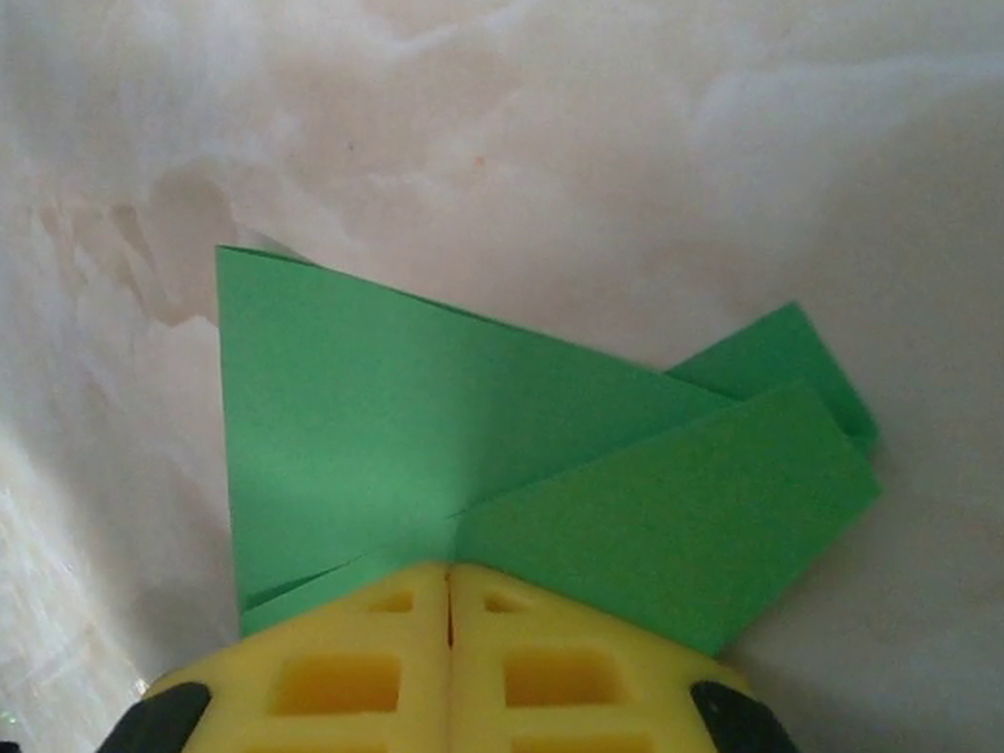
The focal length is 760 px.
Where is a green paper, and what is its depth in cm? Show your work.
Location: (686, 529)
Endpoints: (639, 445), (718, 651)
Size in pixels = sqrt((718 - 639)^2 + (651 - 445)^2) = 221 px
Real size: about 2.0 cm
Distance = focal length * real size / size in pixels = 760 * 2.0 / 221 = 6.9 cm
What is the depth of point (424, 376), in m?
0.089
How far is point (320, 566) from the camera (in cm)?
11.5
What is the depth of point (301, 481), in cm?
11.3
